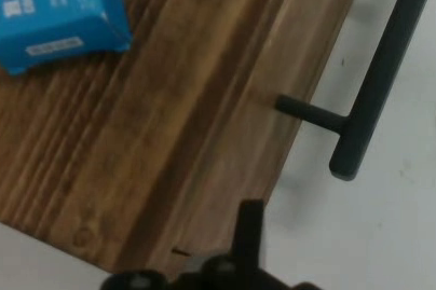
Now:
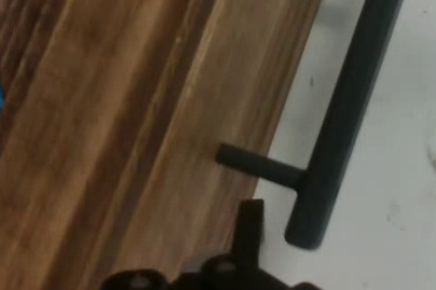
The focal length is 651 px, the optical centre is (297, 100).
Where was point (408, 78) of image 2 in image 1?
[423, 64]
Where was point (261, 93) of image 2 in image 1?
[308, 62]
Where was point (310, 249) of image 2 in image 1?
[346, 179]
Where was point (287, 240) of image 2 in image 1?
[330, 169]
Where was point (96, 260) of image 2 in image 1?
[200, 157]
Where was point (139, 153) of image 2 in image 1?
[235, 82]
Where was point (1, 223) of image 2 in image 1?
[128, 126]
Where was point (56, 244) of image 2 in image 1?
[171, 143]
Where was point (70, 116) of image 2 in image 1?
[185, 51]
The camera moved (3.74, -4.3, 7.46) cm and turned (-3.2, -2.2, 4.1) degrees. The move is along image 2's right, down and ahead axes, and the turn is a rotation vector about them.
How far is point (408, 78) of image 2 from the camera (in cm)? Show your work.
Match in image 1: (423, 64)
Lens distortion: small
Without the rotation = (423, 64) rotated by (3.2, 2.2, -4.1) degrees = (446, 17)
Shift in y = 17 - 78 = -61 px
Pixels from centre = 17 - 100 = -83 px
Depth = (focal length * move down - pixels from centre * move ahead) / shift = (651 * (-4.3) - (-83) * 7.46) / (-61) = (-2799.3 - (-619.18)) / (-61) = -2180.12 / (-61) = 35.7 cm
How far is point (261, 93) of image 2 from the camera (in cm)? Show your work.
Match in image 1: (308, 62)
Lens distortion: small
Without the rotation = (308, 62) rotated by (3.2, 2.2, -4.1) degrees = (329, 24)
Shift in y = 24 - 93 = -69 px
Pixels from centre = 24 - 100 = -76 px
Depth = (focal length * move down - pixels from centre * move ahead) / shift = (651 * (-4.3) - (-76) * 7.46) / (-69) = (-2799.3 - (-566.96)) / (-69) = -2232.34 / (-69) = 32.4 cm
